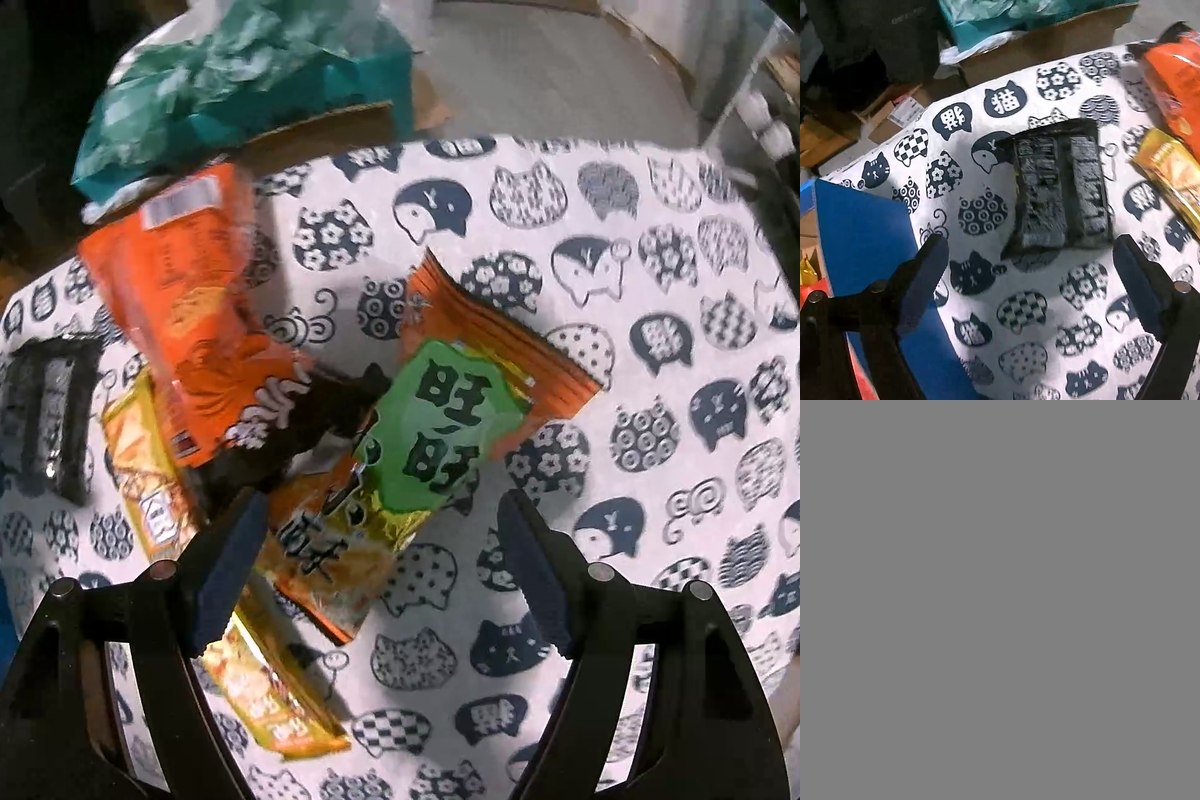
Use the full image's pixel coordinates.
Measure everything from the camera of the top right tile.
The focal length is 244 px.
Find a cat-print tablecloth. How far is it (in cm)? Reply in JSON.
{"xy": [1031, 299], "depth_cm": 17.2}
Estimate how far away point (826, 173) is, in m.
0.64
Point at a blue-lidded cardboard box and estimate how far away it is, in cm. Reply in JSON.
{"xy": [845, 232], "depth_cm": 11.4}
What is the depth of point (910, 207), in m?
0.20
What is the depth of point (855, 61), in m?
0.34
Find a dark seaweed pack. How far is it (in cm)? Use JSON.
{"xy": [1057, 186], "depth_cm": 17.0}
